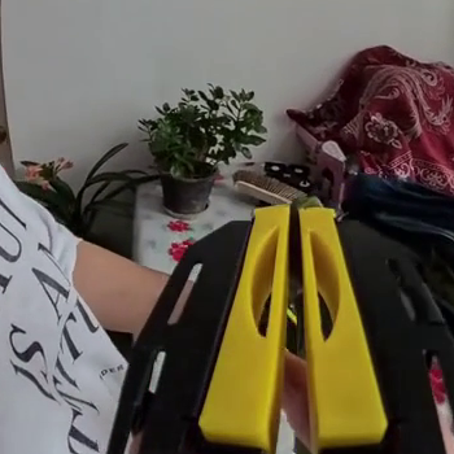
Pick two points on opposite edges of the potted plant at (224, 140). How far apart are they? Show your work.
True span ≈ 38.6 cm
Edge pixels: (155, 162), (265, 128)
Span in pixels = √((265 - 155)² + (162 - 128)²) = 115 px
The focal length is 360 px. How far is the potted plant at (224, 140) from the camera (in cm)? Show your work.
Distance from the camera = focal length × true span / span in pixels = 360 × 38.6 / 115 = 120.8 cm
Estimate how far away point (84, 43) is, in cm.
130.6
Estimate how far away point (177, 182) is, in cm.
121.7
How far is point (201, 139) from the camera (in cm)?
119.7
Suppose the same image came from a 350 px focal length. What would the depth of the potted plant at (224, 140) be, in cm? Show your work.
Distance from the camera = focal length × true span / span in pixels = 350 × 38.6 / 115 = 117.5 cm
